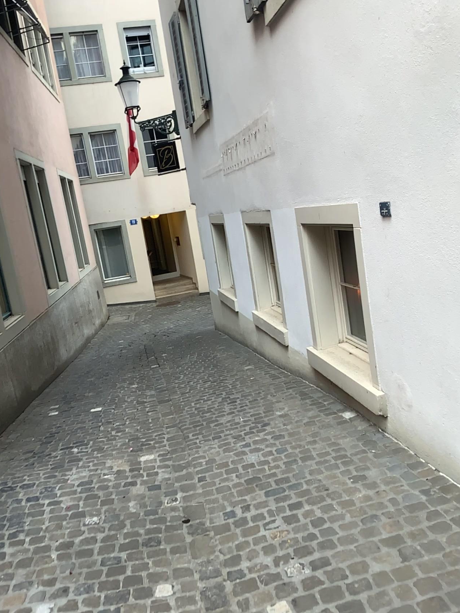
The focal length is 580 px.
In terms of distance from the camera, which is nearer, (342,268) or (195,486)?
(195,486)

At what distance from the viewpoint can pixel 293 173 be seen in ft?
14.5

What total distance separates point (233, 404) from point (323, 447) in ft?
4.89

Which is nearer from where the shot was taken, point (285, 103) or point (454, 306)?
point (454, 306)

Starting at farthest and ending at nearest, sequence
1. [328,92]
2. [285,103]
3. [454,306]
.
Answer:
[285,103] > [328,92] > [454,306]

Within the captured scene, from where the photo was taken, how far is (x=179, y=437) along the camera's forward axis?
435cm

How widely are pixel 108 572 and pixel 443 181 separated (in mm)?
2278

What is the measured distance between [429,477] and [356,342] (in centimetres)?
149

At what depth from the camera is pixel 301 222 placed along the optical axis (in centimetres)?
478

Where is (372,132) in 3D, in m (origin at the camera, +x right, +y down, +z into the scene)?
(0.74, -0.90, 2.99)

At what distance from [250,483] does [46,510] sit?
117 centimetres

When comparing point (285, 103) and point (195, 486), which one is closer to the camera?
point (195, 486)

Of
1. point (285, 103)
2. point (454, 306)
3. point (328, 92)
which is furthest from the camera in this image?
point (285, 103)

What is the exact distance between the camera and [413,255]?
2.85 meters

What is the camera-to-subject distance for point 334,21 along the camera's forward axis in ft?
10.4

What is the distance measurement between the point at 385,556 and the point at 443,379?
0.87 meters

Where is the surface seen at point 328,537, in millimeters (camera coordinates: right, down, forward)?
(444, 1038, 2617)

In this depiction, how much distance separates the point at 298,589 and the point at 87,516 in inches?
54.7

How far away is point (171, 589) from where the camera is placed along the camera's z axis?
248 cm

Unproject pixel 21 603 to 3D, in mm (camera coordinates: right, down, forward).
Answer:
(-884, 1260, 2494)

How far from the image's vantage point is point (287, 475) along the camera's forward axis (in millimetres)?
3321

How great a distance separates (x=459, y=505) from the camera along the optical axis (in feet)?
8.65

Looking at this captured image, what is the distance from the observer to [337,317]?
4.56 metres
